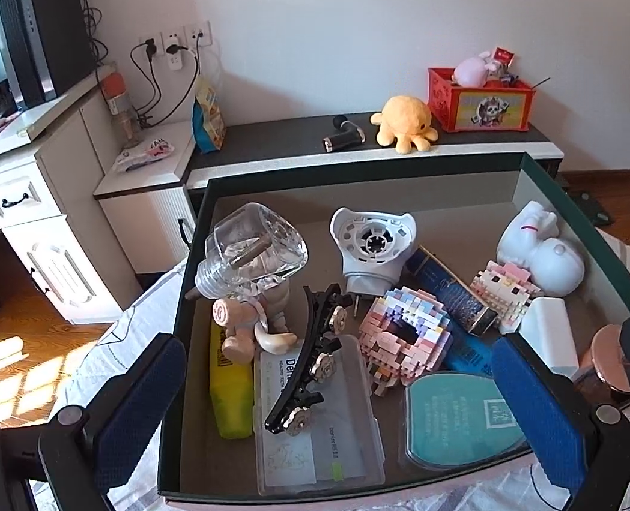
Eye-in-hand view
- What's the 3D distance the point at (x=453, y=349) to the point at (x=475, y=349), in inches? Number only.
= 0.5
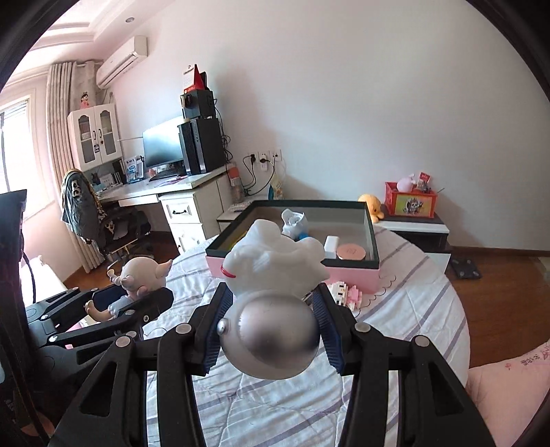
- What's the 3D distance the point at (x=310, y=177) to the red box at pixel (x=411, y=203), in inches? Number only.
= 27.6
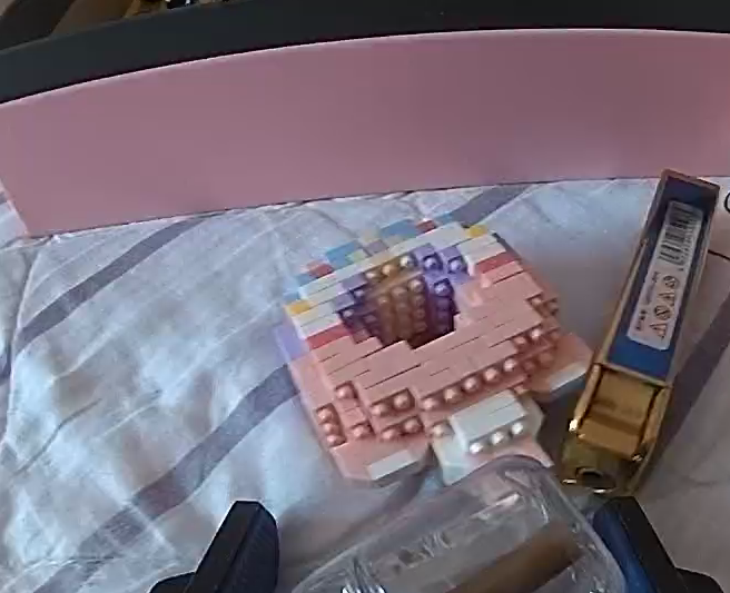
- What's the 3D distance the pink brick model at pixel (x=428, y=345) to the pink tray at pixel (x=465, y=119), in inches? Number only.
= 2.7
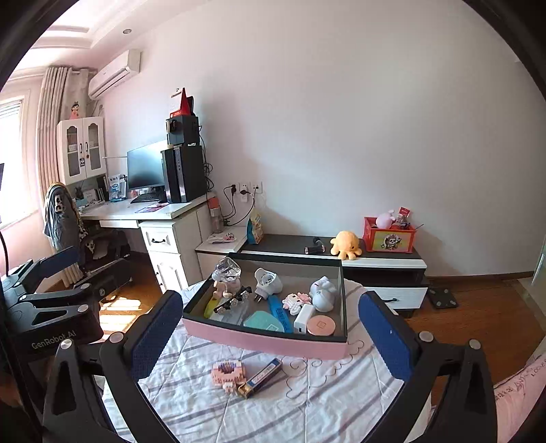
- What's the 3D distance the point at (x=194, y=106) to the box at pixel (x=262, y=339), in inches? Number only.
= 64.4
